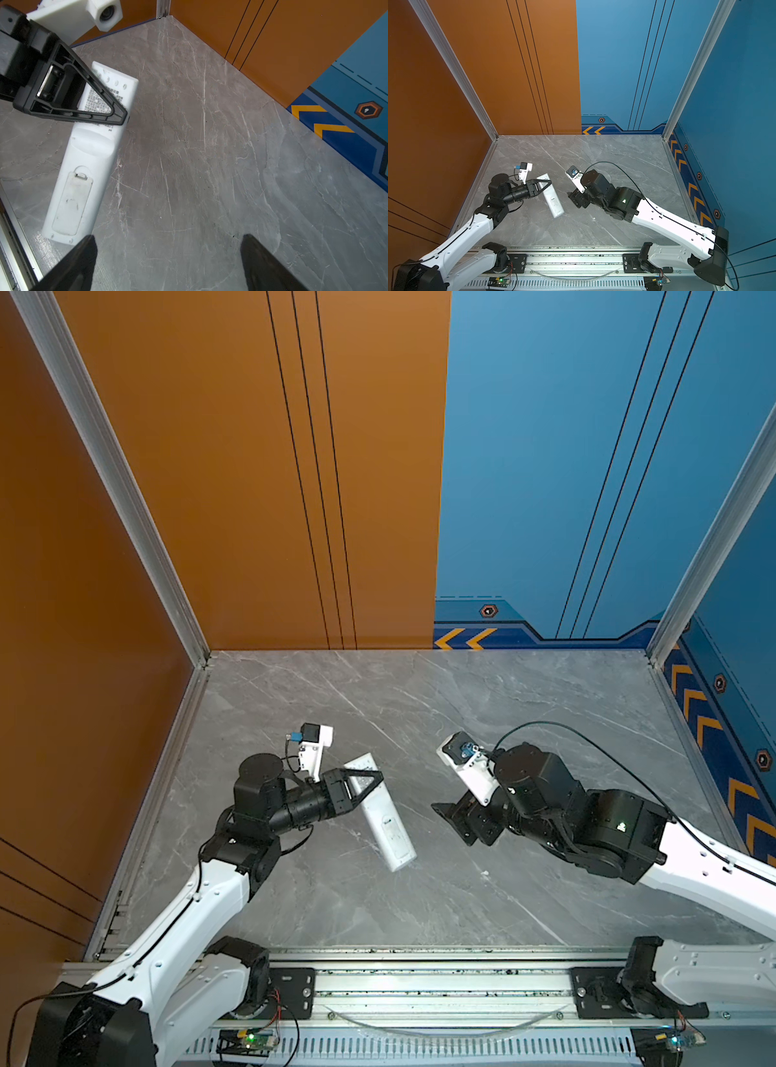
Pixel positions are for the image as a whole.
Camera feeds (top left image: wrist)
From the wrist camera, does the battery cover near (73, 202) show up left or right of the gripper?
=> left
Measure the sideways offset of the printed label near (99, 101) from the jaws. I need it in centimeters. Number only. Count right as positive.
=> -7.0
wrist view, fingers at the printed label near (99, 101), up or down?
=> up
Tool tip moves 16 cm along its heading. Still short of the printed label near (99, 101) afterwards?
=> no
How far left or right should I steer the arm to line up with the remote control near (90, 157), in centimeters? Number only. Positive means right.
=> -8.1
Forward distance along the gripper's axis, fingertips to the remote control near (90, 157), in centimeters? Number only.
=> 9.0
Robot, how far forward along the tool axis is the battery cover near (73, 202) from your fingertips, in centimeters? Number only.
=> 7.0
